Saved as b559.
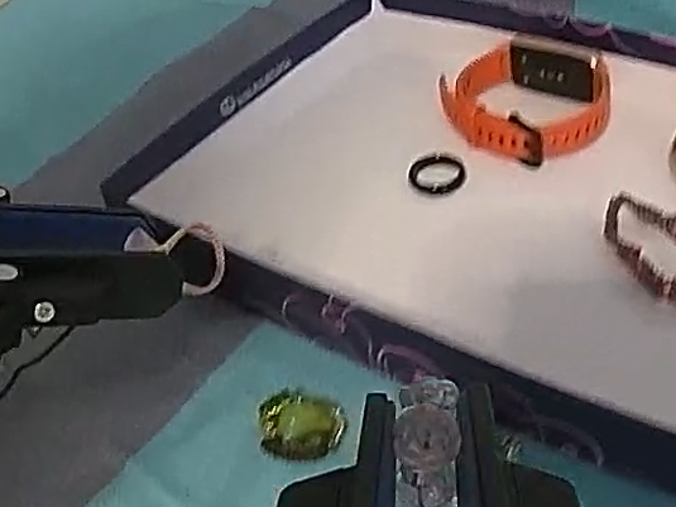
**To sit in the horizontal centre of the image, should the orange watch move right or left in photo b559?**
Left.

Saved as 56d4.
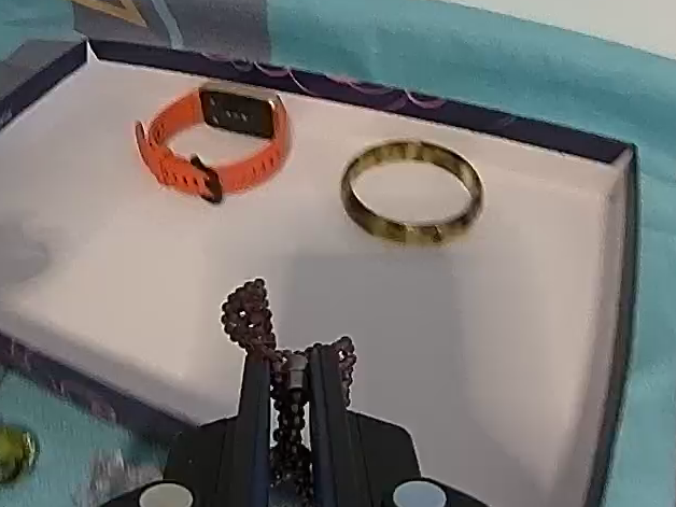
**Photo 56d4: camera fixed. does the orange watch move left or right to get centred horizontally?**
Right.

